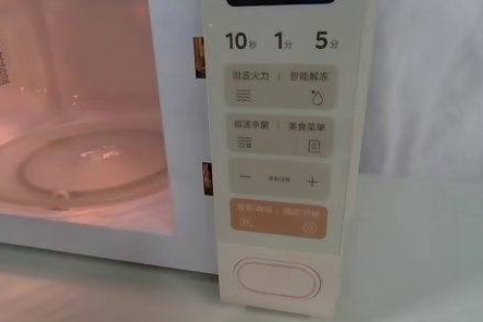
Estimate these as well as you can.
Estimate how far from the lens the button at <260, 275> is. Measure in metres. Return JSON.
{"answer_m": 0.282}
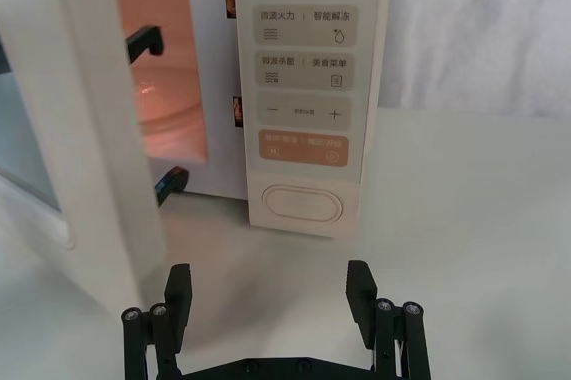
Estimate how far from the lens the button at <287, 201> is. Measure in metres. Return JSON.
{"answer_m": 0.281}
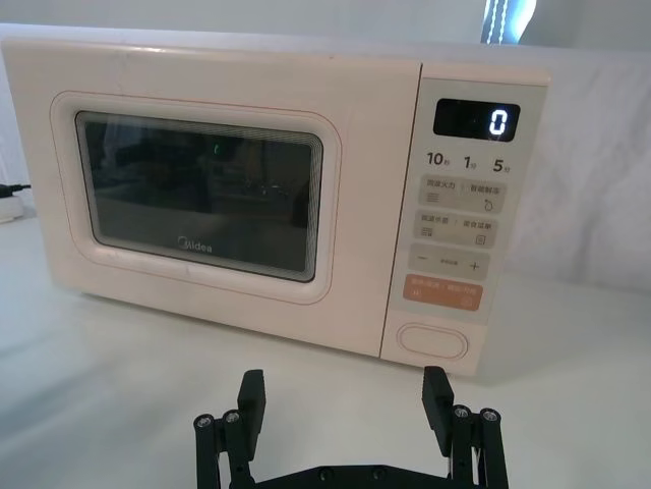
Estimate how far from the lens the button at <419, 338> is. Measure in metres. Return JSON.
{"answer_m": 0.331}
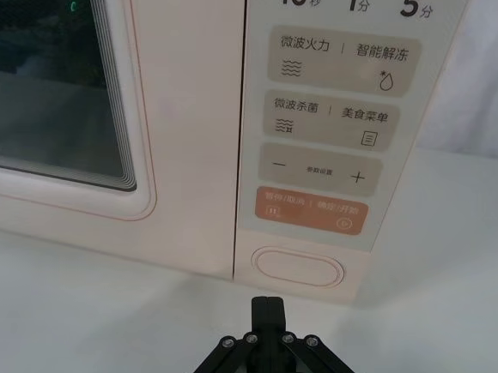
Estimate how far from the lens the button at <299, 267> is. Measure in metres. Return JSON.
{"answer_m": 0.208}
